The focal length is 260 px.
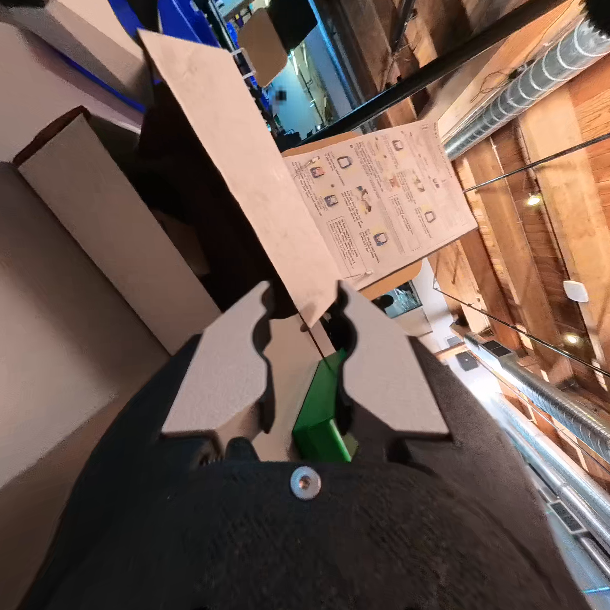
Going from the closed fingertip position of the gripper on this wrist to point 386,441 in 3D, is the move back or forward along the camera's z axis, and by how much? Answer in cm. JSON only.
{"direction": "back", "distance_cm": 8.9}

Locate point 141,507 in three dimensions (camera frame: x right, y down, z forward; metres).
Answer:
(-0.030, 0.037, 0.047)

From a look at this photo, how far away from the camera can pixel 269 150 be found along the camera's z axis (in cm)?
14.8

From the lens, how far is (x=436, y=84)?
4155 mm

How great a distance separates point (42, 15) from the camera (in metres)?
0.074

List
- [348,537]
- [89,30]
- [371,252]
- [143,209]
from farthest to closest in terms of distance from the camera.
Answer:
1. [371,252]
2. [143,209]
3. [89,30]
4. [348,537]

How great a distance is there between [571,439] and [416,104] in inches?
261.21

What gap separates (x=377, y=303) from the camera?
300.6 cm

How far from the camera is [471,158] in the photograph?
12.492 ft

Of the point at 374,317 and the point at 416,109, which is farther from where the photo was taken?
the point at 416,109

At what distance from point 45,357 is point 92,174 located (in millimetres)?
95

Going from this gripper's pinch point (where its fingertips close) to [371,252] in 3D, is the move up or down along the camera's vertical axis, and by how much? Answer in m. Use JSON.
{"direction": "up", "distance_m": 0.095}

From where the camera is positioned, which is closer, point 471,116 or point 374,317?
point 374,317

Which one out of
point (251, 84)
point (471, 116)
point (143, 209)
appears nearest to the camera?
point (143, 209)

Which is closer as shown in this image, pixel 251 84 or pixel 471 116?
pixel 251 84

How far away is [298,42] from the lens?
1500 mm

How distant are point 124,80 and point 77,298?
10.5cm

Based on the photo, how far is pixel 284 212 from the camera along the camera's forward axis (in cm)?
14.7

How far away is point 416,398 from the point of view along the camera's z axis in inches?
2.77

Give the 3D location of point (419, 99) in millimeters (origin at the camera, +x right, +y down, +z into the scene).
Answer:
(2081, -3737, 4649)

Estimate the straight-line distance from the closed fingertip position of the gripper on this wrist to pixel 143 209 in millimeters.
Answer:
97

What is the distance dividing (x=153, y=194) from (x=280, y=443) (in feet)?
0.788

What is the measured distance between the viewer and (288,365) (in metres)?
0.364

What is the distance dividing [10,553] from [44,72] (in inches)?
11.22

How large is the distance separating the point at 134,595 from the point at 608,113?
389.1 cm

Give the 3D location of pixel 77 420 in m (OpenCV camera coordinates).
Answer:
(-0.100, 0.051, 0.112)

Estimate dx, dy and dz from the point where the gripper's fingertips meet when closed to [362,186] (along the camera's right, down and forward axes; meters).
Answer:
(0.121, -0.233, 0.384)
